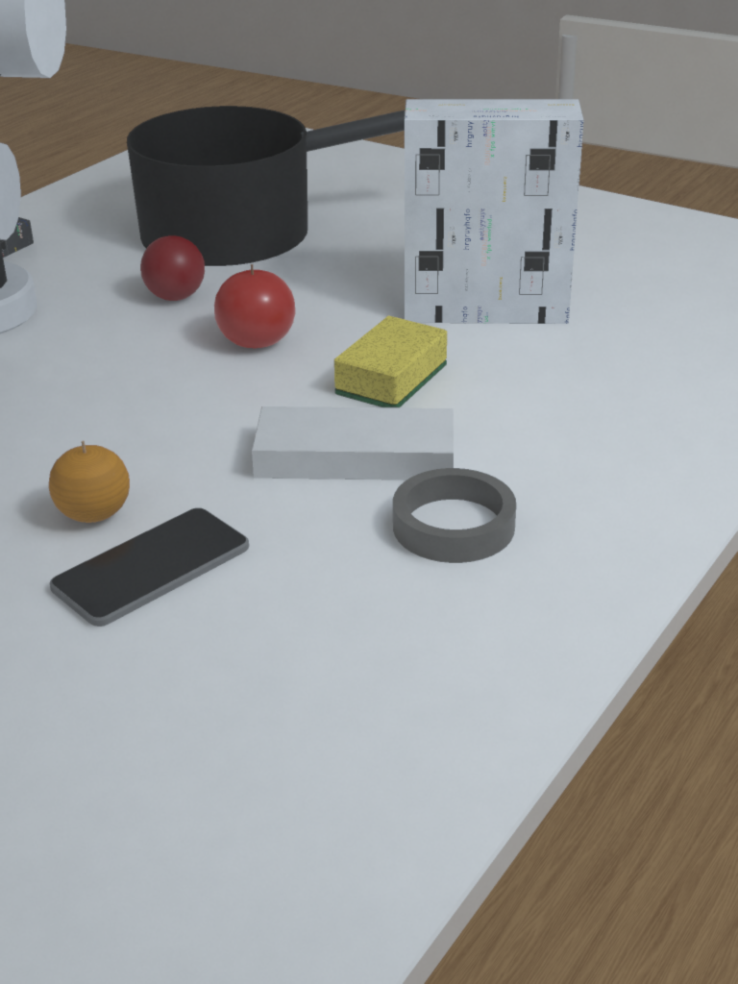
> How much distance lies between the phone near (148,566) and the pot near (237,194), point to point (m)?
roughly 0.57 metres
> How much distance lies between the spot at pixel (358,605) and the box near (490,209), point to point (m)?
roughly 0.48 metres
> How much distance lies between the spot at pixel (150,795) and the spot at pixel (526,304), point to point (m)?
roughly 0.70 metres
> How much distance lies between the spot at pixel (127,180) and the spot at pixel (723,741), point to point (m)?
roughly 1.22 metres
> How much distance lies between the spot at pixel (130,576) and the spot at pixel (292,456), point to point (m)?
roughly 0.18 metres
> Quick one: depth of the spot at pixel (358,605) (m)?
roughly 1.00 metres
